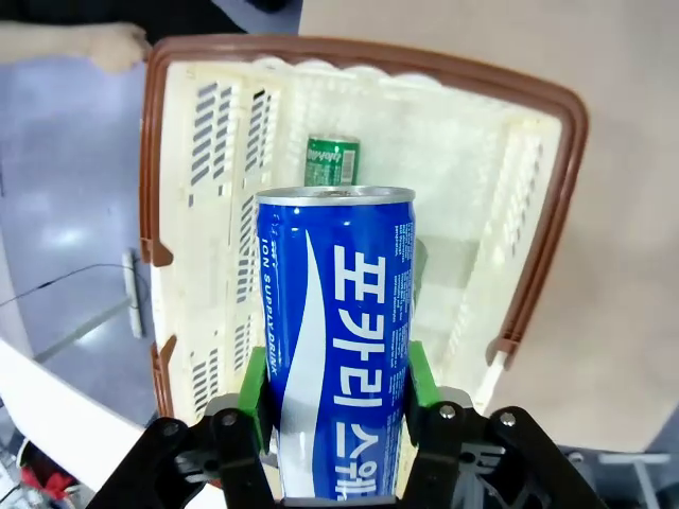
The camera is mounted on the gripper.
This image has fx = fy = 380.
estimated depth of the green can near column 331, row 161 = 34.6 cm
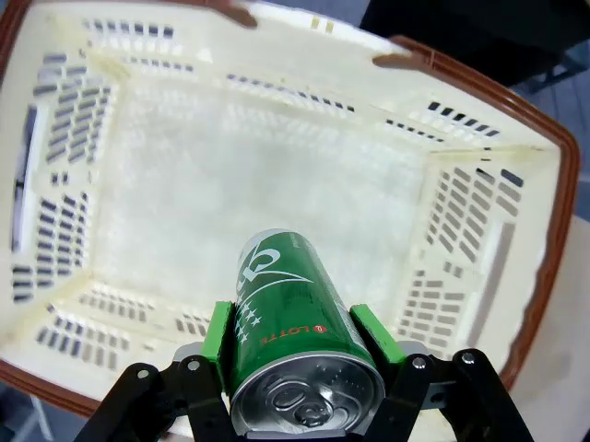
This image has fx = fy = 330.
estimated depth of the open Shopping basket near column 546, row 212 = 18.3 cm
